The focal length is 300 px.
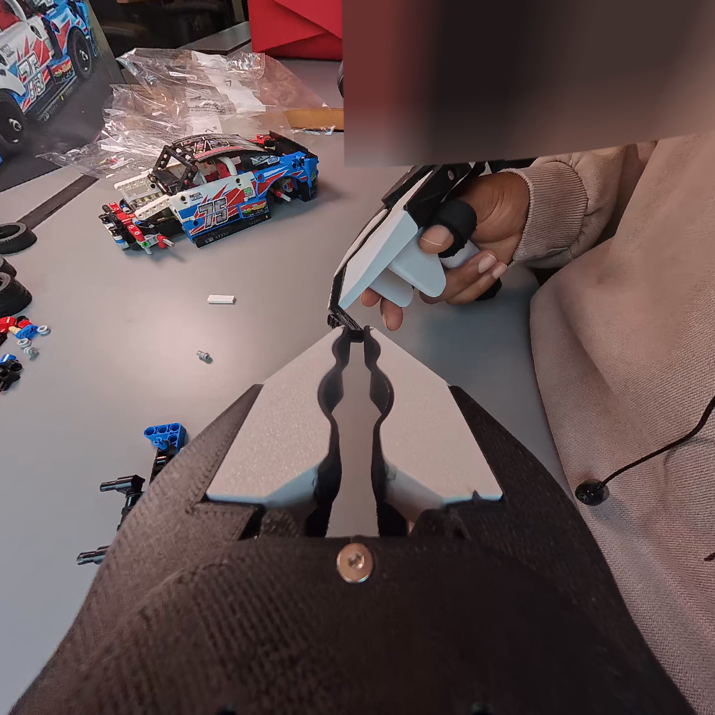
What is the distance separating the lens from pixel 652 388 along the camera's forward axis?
6.02 inches

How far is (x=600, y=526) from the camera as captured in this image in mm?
170

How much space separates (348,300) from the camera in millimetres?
172

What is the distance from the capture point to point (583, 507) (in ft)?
0.589

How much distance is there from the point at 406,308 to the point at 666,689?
0.854ft

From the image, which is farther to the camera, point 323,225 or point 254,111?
point 254,111

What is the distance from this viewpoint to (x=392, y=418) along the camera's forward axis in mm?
84

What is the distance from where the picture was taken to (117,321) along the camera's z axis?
0.890ft

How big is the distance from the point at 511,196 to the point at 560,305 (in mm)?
92

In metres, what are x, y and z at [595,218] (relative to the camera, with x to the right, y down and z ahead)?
(0.204, -0.119, 0.257)

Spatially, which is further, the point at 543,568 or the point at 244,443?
the point at 244,443

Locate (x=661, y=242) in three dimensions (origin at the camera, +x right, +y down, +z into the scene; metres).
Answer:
(0.175, -0.067, 0.173)

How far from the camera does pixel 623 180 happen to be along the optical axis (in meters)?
0.250

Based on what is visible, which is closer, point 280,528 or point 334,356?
point 280,528

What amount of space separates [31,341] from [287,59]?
0.956 meters

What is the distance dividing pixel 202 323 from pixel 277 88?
461 millimetres

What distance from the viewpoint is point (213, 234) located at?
1.122 ft

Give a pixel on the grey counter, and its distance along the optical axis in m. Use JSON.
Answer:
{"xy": [270, 309], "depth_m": 0.282}
